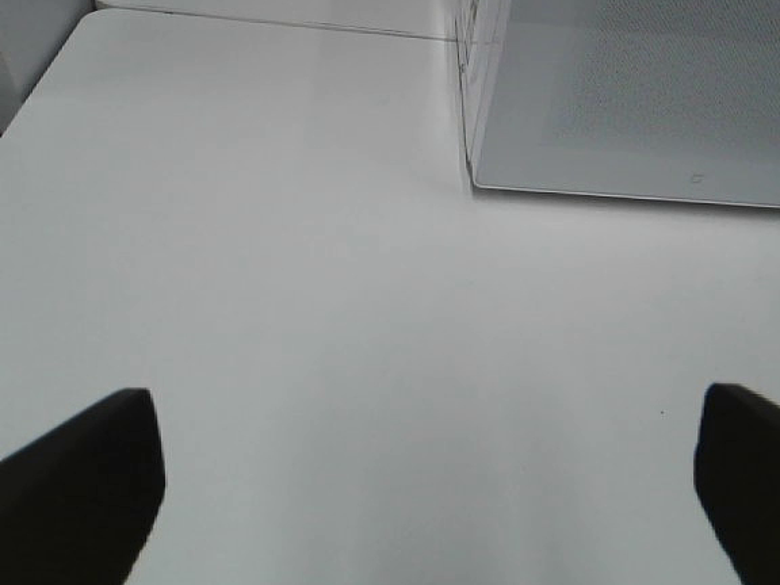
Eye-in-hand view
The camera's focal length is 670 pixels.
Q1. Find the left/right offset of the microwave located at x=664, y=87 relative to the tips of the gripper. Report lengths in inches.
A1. Right 6.6 inches.

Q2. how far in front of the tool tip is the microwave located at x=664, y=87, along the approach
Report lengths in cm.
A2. Approximately 37.5 centimetres.

